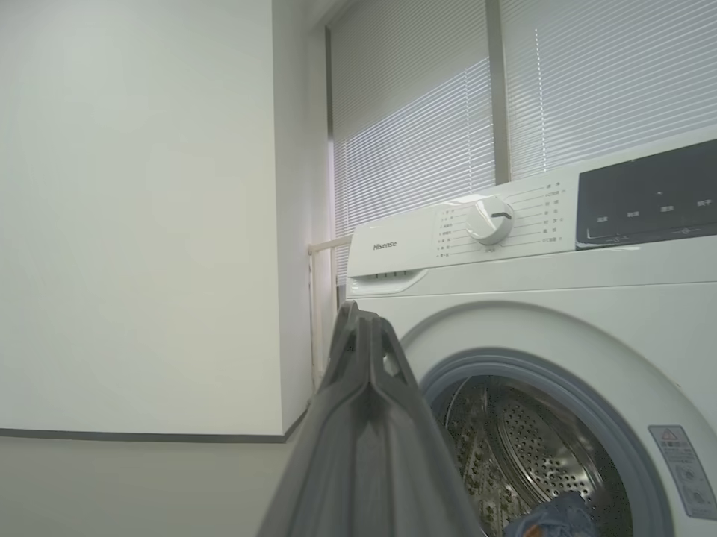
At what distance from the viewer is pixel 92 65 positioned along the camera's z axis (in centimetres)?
180.0

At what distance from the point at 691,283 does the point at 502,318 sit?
7.41 inches

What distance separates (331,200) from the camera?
6.587 feet

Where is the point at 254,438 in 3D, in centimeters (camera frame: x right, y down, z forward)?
(-58.2, 93.1, 192.7)

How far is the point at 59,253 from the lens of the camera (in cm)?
206.3

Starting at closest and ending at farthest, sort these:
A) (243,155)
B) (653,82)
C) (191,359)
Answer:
1. (653,82)
2. (243,155)
3. (191,359)

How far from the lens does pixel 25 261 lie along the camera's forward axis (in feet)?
6.678

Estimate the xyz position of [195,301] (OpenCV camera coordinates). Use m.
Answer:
(-0.863, 0.174, 1.889)

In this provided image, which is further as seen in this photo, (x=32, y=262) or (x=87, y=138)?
(x=32, y=262)

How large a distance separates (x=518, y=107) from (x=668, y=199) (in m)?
1.317

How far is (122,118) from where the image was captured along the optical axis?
1.760 m

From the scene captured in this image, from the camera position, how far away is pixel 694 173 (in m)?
0.308

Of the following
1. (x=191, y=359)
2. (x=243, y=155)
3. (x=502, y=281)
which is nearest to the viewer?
(x=502, y=281)

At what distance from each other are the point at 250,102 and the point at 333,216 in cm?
65.7

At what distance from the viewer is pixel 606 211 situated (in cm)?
36.0

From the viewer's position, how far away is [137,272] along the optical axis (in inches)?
79.36

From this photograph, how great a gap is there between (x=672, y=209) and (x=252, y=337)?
1.665 m

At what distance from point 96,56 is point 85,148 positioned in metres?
0.450

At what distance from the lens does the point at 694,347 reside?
28.9cm

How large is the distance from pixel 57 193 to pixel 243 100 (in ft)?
3.818

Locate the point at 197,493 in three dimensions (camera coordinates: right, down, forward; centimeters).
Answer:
(-65.2, 90.2, 137.7)

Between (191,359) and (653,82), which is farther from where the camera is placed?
(191,359)

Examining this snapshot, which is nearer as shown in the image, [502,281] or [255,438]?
[502,281]
